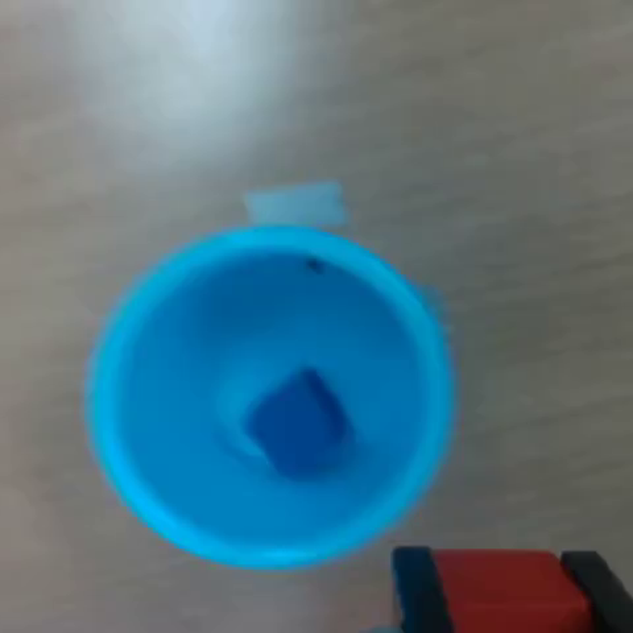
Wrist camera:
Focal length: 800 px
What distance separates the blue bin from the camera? 28.6 centimetres
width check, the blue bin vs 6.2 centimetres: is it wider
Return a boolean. true
